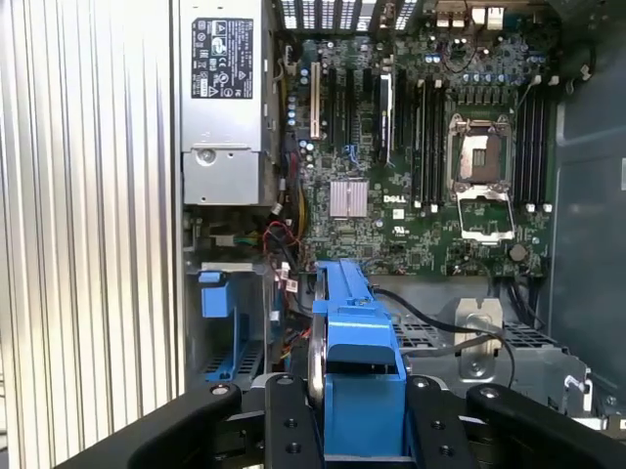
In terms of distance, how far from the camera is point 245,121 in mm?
320

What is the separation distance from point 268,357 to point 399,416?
0.278 metres

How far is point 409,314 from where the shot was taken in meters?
0.488

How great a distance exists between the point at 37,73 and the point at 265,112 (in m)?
0.349

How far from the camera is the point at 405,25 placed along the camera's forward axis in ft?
1.426

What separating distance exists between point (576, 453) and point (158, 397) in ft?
1.731

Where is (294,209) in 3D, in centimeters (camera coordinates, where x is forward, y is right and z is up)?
(40.9, -1.8, 3.2)

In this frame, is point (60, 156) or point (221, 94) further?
point (60, 156)

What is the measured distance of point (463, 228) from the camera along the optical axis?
0.472 metres

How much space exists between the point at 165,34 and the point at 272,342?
0.283m

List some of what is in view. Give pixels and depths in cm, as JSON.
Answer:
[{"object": "disk", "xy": [354, 323], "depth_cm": 10.9}]

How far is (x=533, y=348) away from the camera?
1.319 feet

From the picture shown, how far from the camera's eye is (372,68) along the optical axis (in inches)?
18.11

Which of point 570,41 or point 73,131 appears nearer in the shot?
point 570,41

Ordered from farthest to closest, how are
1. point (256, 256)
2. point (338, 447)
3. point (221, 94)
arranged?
point (256, 256)
point (221, 94)
point (338, 447)

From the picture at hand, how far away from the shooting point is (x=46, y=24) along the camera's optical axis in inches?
18.72

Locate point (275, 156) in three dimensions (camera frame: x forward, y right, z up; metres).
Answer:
(0.412, -0.039, 0.088)

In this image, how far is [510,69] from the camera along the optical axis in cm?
45.6
